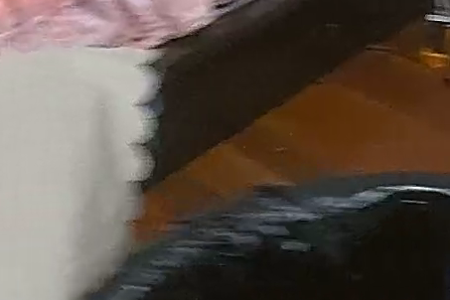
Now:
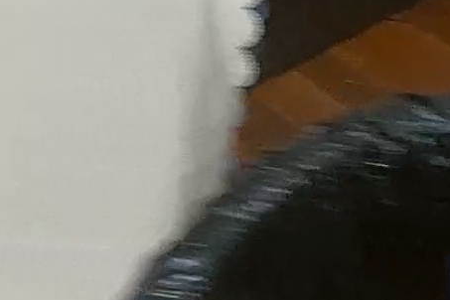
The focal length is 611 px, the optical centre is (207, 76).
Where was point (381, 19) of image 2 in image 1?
[308, 83]
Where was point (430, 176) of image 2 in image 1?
[288, 260]
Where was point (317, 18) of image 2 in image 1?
[241, 90]
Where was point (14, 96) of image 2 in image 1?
out of view
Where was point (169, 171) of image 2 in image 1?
[58, 270]
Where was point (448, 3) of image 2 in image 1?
[373, 60]
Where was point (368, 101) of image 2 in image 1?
[297, 167]
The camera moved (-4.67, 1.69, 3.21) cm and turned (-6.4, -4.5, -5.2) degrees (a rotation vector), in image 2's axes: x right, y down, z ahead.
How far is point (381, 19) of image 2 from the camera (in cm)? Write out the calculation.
In image 1: (308, 83)
Lens distortion: too large to triangulate
Depth ~ 125.8 cm
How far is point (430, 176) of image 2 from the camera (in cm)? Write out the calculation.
In image 1: (288, 260)
Lens distortion: too large to triangulate
Depth ~ 26.2 cm
